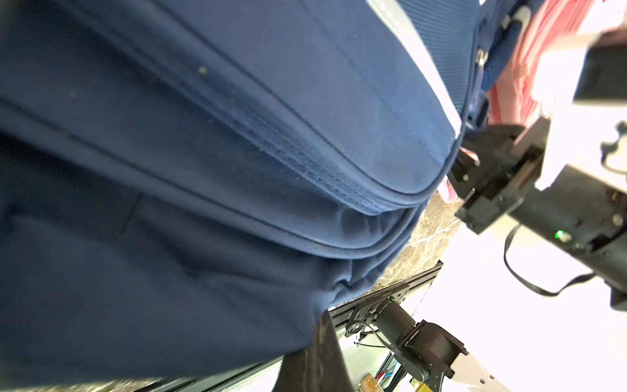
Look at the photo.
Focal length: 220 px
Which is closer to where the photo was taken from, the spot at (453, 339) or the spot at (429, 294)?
the spot at (453, 339)
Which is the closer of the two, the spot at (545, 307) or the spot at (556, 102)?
the spot at (556, 102)
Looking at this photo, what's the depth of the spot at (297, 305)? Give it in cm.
8.0 centimeters
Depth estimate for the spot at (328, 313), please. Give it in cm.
8.7 centimeters
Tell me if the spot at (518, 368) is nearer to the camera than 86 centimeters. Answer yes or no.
yes
